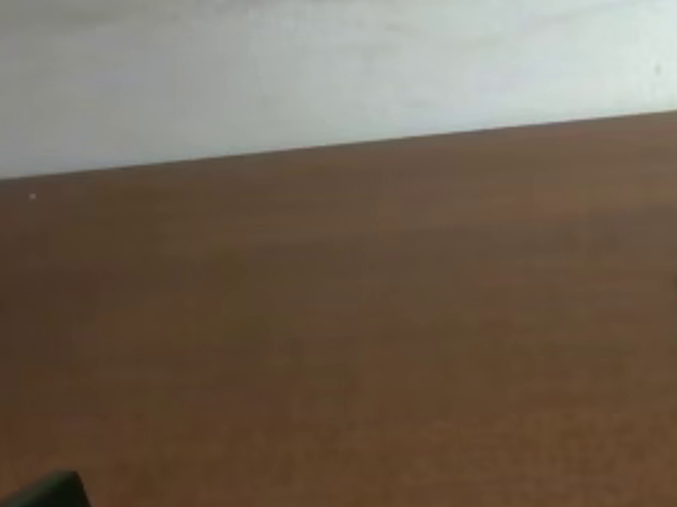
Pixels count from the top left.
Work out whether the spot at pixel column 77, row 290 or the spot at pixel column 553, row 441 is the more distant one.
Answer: the spot at pixel column 77, row 290
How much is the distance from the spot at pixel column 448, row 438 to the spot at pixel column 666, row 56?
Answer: 15.4 in
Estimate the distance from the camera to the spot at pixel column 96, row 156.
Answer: 27.7 in
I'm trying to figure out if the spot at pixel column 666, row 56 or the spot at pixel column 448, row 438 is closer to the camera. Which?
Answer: the spot at pixel column 448, row 438
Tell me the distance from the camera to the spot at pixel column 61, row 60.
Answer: 25.9 in
